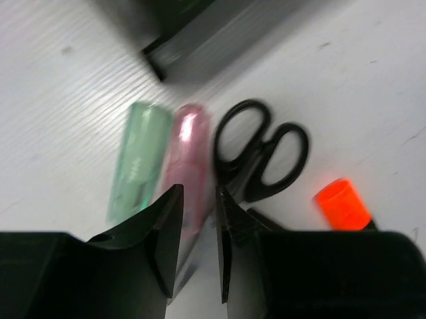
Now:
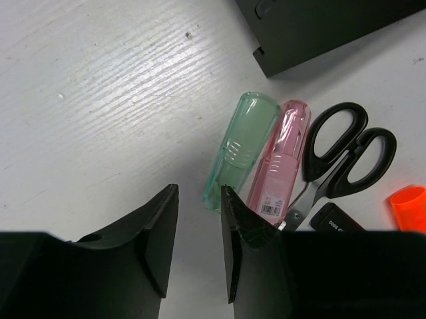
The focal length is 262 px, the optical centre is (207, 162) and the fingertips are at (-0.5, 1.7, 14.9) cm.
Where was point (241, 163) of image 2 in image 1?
[142, 177]
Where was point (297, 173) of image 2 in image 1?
[204, 181]
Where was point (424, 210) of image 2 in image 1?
[351, 204]
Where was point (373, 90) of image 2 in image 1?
[278, 82]
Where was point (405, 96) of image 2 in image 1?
[315, 85]
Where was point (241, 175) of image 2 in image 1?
[144, 189]
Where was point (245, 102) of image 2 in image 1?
[135, 113]
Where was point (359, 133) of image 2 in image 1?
[267, 130]
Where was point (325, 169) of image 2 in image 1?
[235, 173]
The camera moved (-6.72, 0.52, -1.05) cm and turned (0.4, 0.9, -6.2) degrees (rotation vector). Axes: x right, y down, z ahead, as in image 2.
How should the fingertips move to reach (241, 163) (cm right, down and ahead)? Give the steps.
Same point in image 1: (142, 177)
Lens distortion: small
Corrected for the turn = (142, 177) rotated by (-0.4, -0.9, 6.2) degrees = (136, 172)
Shift in x = 136 - 241 = -105 px
Pixels from centre = 136 - 207 = -71 px
Depth = (focal length × move right - pixels from centre × move ahead) / shift = (262 × (-6.72) - (-71) × (-1.05)) / (-105) = (-1760.64 - 74.55) / (-105) = -1835.19 / (-105) = 17.5 cm
Right of the camera = (x - centre x) × depth / focal length = (241 - 207) × 17.5 / 262 = 2.3 cm
Down from the camera = (y - centre y) × depth / focal length = (163 - 162) × 17.5 / 262 = 0.1 cm
From the fingertips = (right, down, depth) - fingertips = (2.3, 0.1, 17.5) - (-0.5, 1.7, 14.9) = (2.8, -1.6, 2.6) cm
Would the fingertips close on that exact spot? no
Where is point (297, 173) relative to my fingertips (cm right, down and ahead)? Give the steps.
Same point in image 1: (204, 181)
Lens distortion: small
Corrected for the turn = (204, 181) rotated by (-0.4, -0.9, 6.2) degrees = (198, 182)
Shift in x = 198 - 297 = -99 px
Pixels from centre = 198 - 207 = -9 px
Depth = (focal length × move right - pixels from centre × move ahead) / shift = (262 × (-6.72) - (-9) × (-1.05)) / (-99) = (-1760.64 - 9.45) / (-99) = -1770.09 / (-99) = 17.9 cm
Right of the camera = (x - centre x) × depth / focal length = (297 - 207) × 17.9 / 262 = 6.1 cm
Down from the camera = (y - centre y) × depth / focal length = (173 - 162) × 17.9 / 262 = 0.8 cm
From the fingertips = (right, down, depth) - fingertips = (6.1, 0.8, 17.9) - (-0.5, 1.7, 14.9) = (6.6, -0.9, 3.0) cm
Would the fingertips close on that exact spot? no
